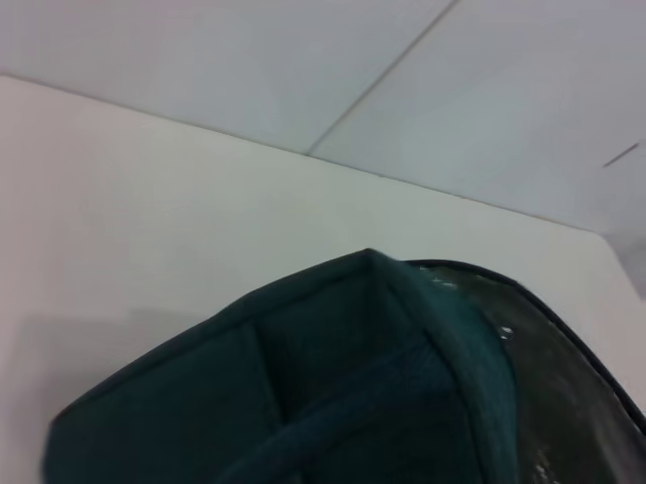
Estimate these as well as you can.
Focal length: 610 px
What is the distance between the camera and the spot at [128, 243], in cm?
36.8 centimetres
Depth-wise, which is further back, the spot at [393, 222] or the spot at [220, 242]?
The spot at [393, 222]
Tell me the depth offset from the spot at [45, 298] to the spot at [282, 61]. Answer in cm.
11.8 centimetres
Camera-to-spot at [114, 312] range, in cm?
33.6 centimetres
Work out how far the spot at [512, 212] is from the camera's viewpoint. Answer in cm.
76.8 centimetres
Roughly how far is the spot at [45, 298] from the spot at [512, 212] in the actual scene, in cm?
59.6 centimetres
